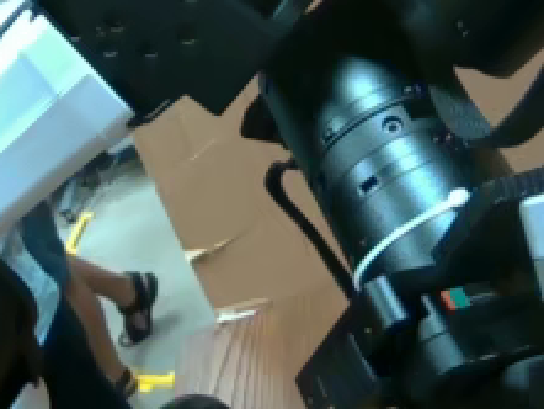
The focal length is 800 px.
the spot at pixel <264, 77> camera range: 0.281 meters.
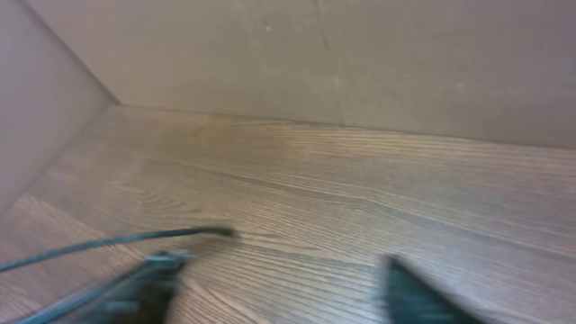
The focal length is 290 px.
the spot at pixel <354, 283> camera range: 0.409 meters.
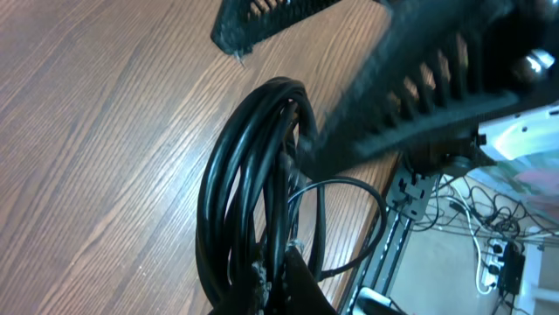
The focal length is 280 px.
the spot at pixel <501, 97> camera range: 0.079 meters.
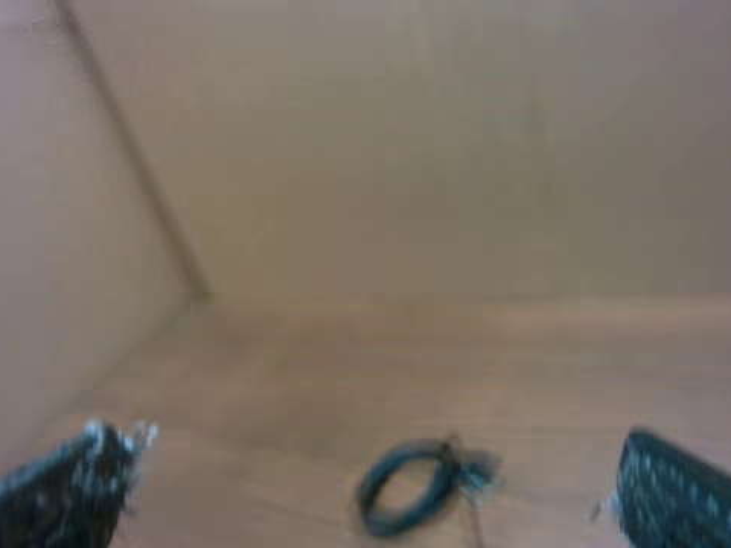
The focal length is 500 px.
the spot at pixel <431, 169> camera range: 0.766 meters.
